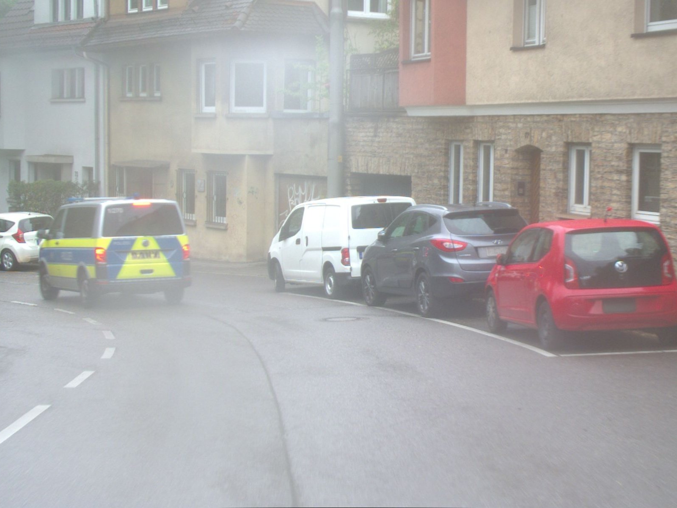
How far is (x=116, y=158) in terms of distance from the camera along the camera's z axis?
142 feet

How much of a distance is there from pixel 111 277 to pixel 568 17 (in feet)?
29.8

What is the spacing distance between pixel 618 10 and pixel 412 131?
30.5 feet

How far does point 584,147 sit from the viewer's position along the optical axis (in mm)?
25045

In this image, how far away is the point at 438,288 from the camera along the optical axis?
70.3 ft

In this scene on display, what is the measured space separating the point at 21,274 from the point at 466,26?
13.8 meters

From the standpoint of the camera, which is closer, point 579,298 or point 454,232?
point 579,298

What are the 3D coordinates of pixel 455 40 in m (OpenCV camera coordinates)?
(2.31, -4.17, 28.49)

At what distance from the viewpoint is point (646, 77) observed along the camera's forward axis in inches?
875

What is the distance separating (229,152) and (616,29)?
53.9ft

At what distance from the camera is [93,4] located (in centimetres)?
4461

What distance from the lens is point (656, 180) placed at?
22957 mm

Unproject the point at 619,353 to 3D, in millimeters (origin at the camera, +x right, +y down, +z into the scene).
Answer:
(3108, 1091, 16044)

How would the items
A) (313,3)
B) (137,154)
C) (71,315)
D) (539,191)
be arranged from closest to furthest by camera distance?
(71,315), (539,191), (313,3), (137,154)

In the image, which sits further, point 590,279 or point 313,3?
point 313,3

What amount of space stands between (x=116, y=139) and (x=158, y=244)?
60.6 feet

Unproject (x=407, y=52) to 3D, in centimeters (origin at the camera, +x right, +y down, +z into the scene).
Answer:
(155, -448, 3250)

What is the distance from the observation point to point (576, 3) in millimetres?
24422

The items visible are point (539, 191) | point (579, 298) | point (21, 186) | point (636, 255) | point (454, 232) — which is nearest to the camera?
point (579, 298)

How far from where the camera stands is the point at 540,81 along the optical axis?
84.6 feet

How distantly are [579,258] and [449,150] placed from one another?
47.0 feet

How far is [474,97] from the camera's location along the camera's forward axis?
28.5m

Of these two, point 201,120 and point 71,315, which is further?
point 201,120
